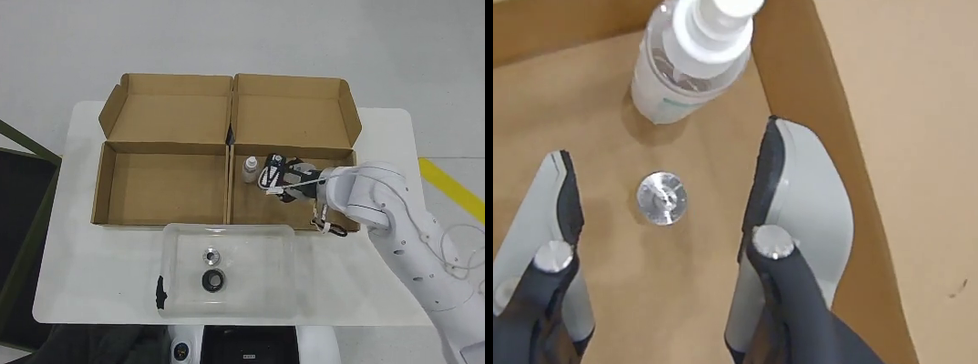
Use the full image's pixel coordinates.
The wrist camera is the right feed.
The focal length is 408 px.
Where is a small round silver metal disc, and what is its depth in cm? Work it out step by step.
Pixel: (664, 198)
Opposite edges: (662, 172), (662, 226)
Apparent size = 226 − 172 = 54 px
Actual size ≈ 3.0 cm
Distance = focal length × actual size / apparent size = 408 × 3.0 / 54 = 22.7 cm
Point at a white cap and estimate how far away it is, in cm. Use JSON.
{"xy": [695, 50], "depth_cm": 12.7}
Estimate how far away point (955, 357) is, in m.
0.20
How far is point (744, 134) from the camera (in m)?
0.25
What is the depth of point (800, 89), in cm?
21.8
